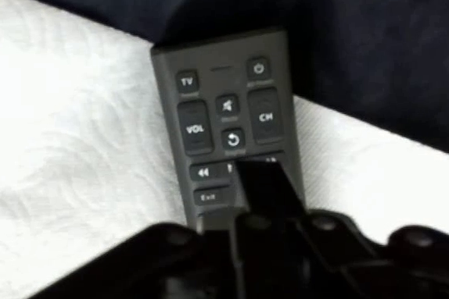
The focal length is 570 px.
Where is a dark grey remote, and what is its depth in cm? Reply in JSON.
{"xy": [224, 83], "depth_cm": 20.1}
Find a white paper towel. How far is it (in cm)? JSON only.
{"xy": [5, 170], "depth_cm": 21.5}
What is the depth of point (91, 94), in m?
0.215
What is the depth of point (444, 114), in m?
0.226
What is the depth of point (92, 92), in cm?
21.5
